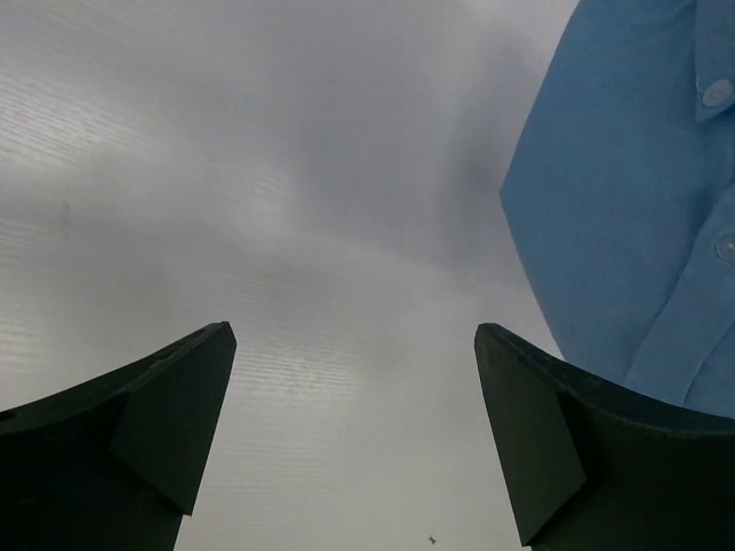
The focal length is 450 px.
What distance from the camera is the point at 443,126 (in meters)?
0.347

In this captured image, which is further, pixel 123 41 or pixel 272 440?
pixel 272 440

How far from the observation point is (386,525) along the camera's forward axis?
40.4 centimetres

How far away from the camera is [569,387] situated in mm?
88

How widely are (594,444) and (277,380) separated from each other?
0.270 meters

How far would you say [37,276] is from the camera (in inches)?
9.22

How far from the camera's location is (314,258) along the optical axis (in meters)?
0.314

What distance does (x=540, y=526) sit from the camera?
0.312 feet

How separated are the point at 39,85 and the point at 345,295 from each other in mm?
212

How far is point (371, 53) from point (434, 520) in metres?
0.417

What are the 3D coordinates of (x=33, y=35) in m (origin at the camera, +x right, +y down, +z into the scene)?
(-0.162, -0.119, 0.214)

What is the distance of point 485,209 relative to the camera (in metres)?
0.386

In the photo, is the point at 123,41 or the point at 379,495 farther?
the point at 379,495

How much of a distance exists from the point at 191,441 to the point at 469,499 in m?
0.416

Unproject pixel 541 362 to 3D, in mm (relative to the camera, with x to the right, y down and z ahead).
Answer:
(39, 19, 103)

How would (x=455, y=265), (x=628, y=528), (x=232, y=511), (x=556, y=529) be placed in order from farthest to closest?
(x=455, y=265) > (x=232, y=511) > (x=556, y=529) > (x=628, y=528)

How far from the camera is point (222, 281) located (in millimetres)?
284

